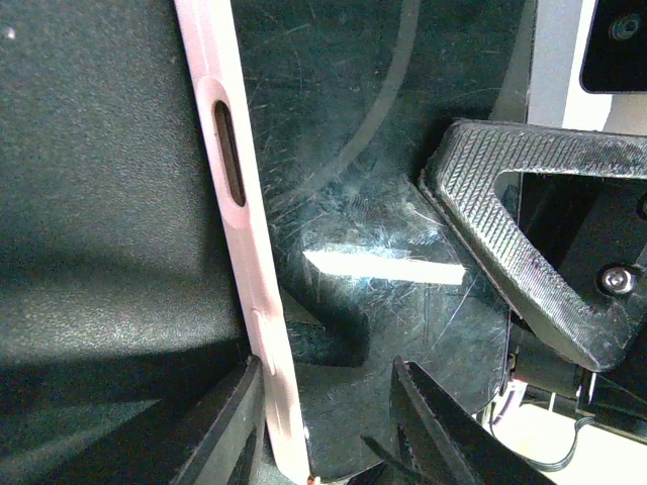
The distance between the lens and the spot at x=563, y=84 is 0.470 meters.
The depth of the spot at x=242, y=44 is 0.066 meters.
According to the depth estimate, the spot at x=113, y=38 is 0.059 meters from the camera.
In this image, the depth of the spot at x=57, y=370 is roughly 0.061 meters.
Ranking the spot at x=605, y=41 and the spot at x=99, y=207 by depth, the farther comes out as the spot at x=605, y=41.
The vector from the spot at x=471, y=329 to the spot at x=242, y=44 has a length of 0.109 meters.
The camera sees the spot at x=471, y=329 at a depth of 0.131 meters.
